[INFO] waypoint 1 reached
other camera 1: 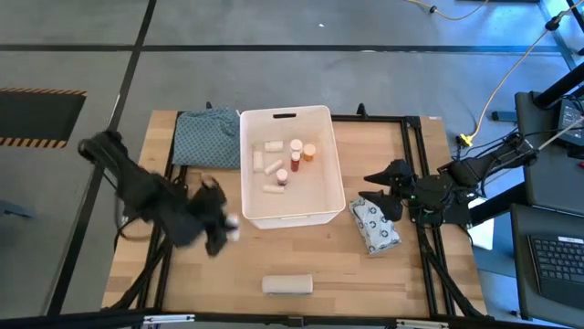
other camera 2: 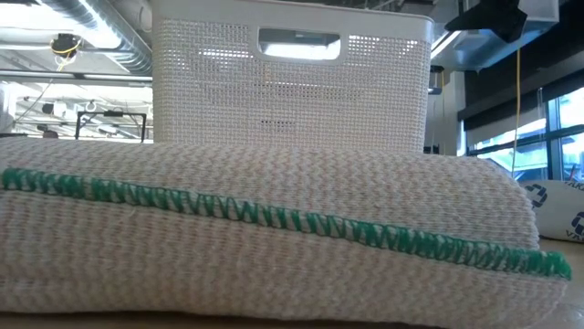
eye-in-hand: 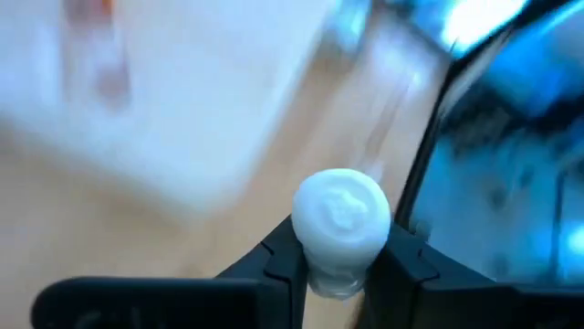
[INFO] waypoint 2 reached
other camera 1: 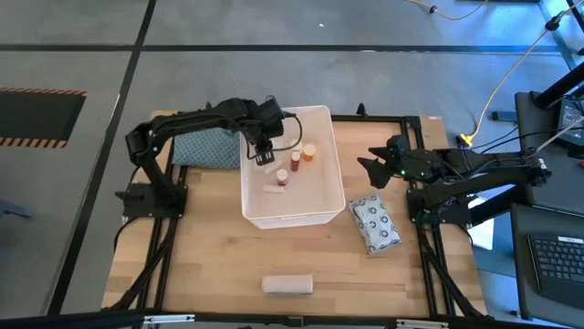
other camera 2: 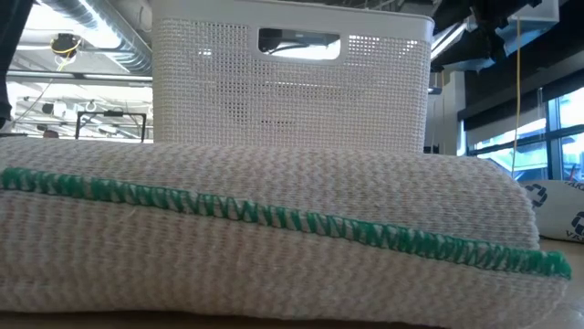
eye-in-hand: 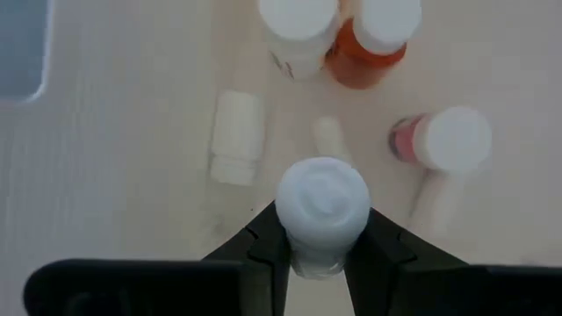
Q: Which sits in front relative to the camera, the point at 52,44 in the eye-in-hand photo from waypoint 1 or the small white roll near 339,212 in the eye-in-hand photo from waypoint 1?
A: small white roll near 339,212 in the eye-in-hand photo from waypoint 1
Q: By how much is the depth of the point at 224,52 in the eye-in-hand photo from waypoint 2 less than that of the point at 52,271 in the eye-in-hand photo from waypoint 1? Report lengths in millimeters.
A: 40
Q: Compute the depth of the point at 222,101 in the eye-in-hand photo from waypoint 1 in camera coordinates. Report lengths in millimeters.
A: 404
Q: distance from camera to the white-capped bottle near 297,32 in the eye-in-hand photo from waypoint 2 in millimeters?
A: 161
